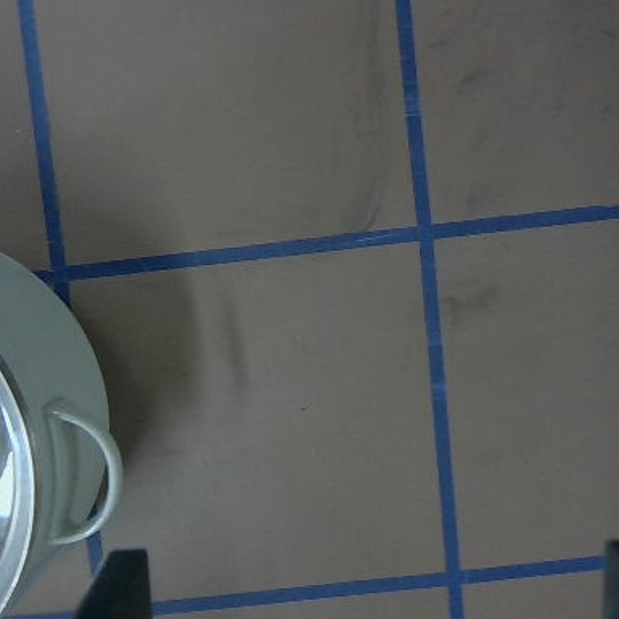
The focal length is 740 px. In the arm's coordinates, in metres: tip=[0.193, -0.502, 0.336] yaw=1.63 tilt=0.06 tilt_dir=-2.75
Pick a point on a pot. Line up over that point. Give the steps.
Pot: at (53, 364)
Where the gripper would land: (345, 352)
Error right in the image ≈ -0.162 m
Error up in the image ≈ 0.008 m
Image right, in the arm's axes = (cos(yaw), sin(yaw)) = (cos(1.63), sin(1.63)) = (-0.059, 0.998)
Image up, in the arm's axes = (-sin(yaw), cos(yaw)) = (-0.998, -0.059)
Move = error right * image right + error up * image up = -0.162 * (-0.059, 0.998) + 0.008 * (-0.998, -0.059) = (0.002, -0.162) m
New position = tip + move = (0.193, -0.502) + (0.002, -0.162) = (0.195, -0.664) m
Distance to move = sqrt(0.002^2 + (-0.162)^2) = 0.162 m
Lined up already (within 0.02 m)? 0.162 >= 0.02, so no
